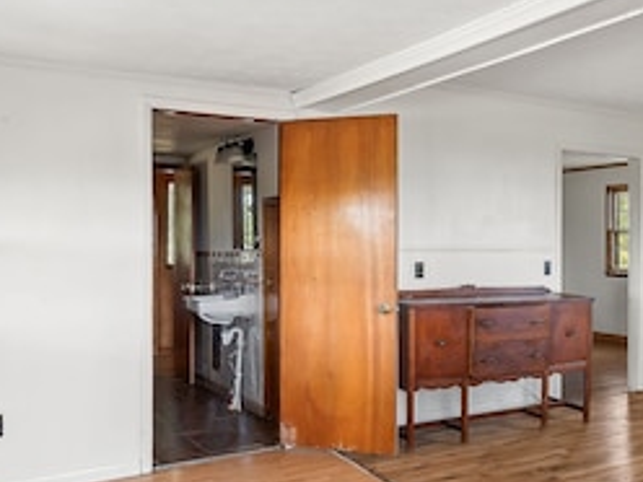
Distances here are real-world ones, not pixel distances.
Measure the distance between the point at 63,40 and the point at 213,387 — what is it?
3839 mm

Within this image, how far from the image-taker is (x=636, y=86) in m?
4.97

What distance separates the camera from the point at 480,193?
550 cm

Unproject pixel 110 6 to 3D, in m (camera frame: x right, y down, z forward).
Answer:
(-0.84, -0.97, 3.46)

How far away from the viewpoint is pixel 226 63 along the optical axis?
14.4 feet

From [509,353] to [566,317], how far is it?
0.53m

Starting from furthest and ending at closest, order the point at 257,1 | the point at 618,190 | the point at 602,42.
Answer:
the point at 618,190, the point at 602,42, the point at 257,1

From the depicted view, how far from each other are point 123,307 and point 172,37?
5.33 ft

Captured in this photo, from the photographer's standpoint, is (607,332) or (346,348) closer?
(346,348)

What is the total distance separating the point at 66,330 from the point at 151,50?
162cm

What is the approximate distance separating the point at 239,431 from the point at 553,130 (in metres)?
3.23

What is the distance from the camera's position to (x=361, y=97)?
15.9 ft

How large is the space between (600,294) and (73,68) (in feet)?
22.9

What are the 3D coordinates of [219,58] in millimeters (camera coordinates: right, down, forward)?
(-505, -967, 4289)

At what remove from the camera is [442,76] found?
4.13 m

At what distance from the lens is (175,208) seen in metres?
8.34

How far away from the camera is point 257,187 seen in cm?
625

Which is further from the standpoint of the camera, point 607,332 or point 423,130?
point 607,332

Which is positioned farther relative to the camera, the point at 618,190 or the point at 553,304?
the point at 618,190

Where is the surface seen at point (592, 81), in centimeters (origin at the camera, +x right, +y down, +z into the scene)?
(180, -106, 487)

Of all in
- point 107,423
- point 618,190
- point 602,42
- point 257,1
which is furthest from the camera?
point 618,190

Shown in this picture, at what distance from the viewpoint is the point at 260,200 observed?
619cm

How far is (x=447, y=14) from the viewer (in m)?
3.34
